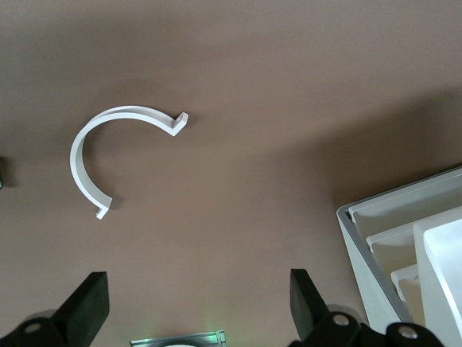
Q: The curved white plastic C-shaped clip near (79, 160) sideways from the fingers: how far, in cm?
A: I'd say 17cm to the left.
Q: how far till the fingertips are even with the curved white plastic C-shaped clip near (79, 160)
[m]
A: The curved white plastic C-shaped clip near (79, 160): 0.24m.
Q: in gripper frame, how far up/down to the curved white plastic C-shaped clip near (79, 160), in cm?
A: Move the gripper 4cm up.
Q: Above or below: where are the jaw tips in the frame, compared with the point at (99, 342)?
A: In the frame, the jaw tips are above the point at (99, 342).
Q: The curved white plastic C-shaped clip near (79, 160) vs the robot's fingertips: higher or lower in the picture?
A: The curved white plastic C-shaped clip near (79, 160) is higher in the picture.
